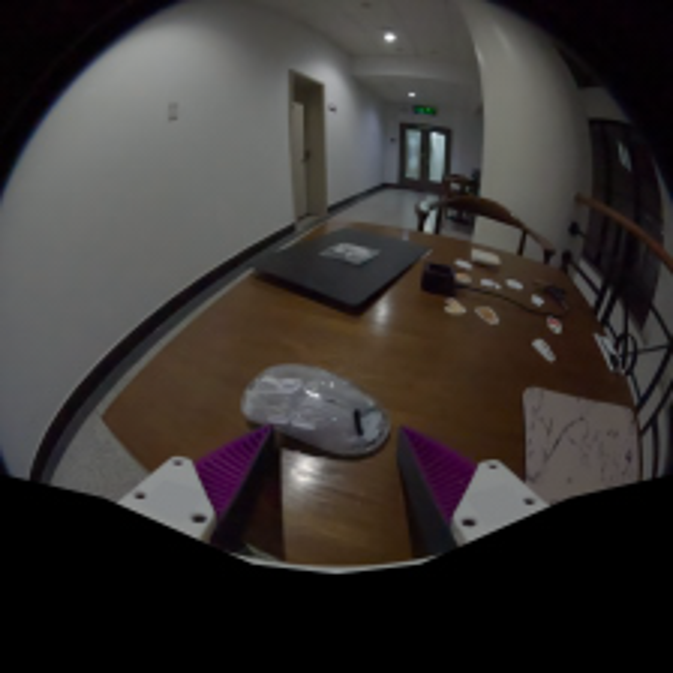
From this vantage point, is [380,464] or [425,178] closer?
[380,464]

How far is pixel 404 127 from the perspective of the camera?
190.73 inches

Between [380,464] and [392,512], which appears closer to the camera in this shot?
[392,512]

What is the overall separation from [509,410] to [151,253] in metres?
1.941

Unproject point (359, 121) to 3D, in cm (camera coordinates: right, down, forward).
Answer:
(40.9, -397.9, 364.7)

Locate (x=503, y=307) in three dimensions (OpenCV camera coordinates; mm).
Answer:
(264, -44, 357)

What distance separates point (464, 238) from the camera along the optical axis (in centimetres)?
314.3

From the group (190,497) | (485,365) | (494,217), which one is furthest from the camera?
(494,217)

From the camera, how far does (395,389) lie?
0.244 m

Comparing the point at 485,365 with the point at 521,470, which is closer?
the point at 521,470

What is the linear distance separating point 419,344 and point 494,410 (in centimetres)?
11.7

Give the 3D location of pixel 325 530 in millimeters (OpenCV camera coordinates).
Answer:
(-8, 133, 143)

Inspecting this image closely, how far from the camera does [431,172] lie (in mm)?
5413

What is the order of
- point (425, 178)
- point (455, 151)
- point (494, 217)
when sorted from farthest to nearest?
1. point (425, 178)
2. point (455, 151)
3. point (494, 217)

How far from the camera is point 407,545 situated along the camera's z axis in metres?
0.130

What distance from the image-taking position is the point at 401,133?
16.355 feet

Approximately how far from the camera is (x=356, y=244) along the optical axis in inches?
20.35

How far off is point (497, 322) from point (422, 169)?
689.8 centimetres

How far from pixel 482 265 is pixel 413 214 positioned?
13.206 feet

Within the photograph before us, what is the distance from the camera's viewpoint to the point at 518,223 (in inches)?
38.71

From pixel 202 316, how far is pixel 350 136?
15.391ft

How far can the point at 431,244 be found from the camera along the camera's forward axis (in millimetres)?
560

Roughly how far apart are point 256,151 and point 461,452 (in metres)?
2.637
